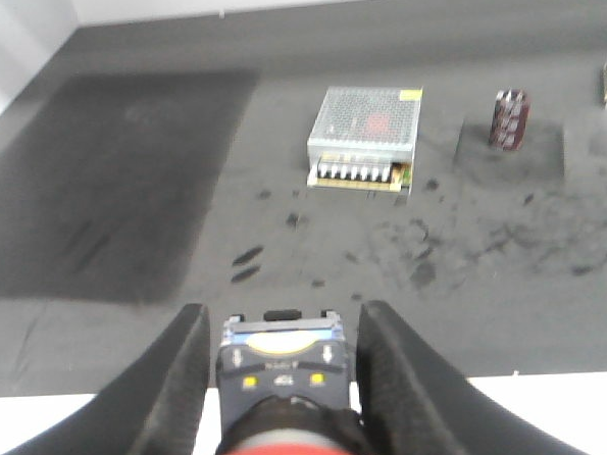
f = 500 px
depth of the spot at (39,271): 17in
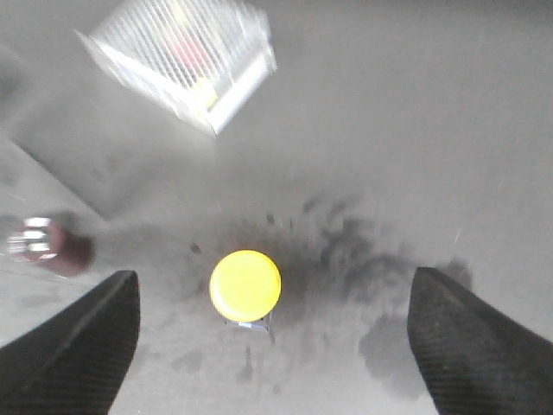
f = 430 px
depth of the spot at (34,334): 3in
